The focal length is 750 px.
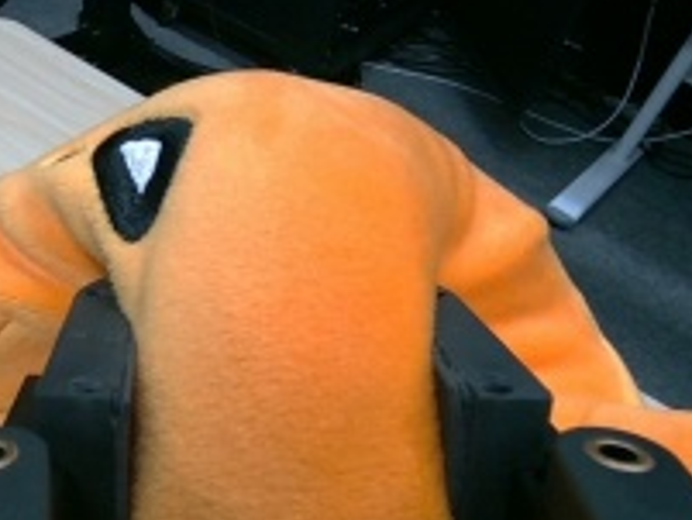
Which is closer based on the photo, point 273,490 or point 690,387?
point 273,490

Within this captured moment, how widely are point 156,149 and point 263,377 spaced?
0.033 meters

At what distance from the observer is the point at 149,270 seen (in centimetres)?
8.2

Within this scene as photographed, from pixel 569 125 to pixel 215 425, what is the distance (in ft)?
7.040

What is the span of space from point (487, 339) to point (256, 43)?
6.134 ft

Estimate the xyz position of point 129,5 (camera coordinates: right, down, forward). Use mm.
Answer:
(-498, -589, 1677)

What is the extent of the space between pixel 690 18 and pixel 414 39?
0.705m

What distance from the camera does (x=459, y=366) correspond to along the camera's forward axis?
0.082m

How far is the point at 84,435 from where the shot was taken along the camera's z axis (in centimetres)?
6.7

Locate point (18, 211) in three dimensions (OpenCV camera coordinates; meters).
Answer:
(-0.046, -0.007, 0.100)

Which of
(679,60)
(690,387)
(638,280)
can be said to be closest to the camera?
(690,387)

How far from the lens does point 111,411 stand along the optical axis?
0.220 ft

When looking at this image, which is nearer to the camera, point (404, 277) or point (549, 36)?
point (404, 277)

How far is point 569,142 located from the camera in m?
2.069

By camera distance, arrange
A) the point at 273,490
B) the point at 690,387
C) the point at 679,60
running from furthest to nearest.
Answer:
the point at 679,60 → the point at 690,387 → the point at 273,490

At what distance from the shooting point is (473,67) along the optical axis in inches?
89.12

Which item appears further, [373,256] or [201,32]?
[201,32]

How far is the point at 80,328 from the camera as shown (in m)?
0.080

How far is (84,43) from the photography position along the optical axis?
169.4 centimetres

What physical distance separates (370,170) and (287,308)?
0.073 feet

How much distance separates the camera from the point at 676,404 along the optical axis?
147.2cm

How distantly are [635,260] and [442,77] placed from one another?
0.734 m

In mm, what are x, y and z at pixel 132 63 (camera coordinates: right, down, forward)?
(-518, -479, 1771)
